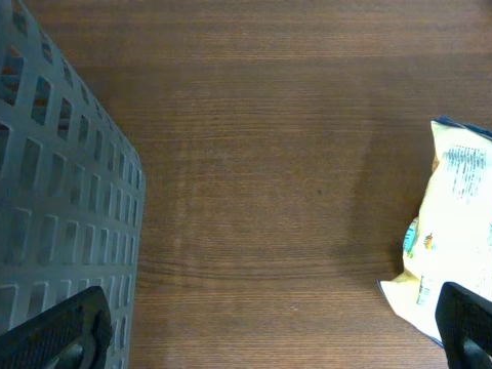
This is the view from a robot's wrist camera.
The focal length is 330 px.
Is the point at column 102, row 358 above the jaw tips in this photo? No
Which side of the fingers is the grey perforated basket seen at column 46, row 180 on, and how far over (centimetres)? Left: 12.7 cm
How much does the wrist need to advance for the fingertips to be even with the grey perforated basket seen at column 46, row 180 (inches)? 3.8 in
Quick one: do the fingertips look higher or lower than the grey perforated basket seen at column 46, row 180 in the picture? Lower
